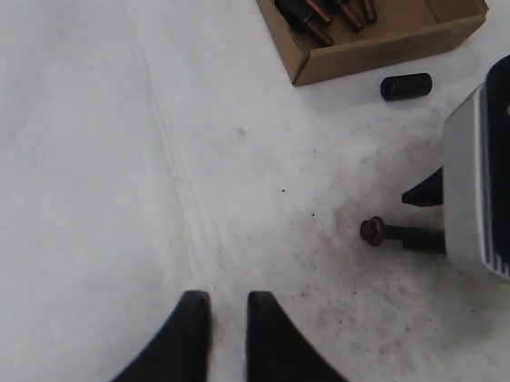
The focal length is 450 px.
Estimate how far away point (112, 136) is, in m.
0.321
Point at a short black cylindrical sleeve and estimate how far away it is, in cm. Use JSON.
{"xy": [407, 87], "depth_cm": 34.7}
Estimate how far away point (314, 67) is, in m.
0.334
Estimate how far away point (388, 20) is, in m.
0.385
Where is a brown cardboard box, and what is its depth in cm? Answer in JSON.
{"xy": [364, 56], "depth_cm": 34.5}
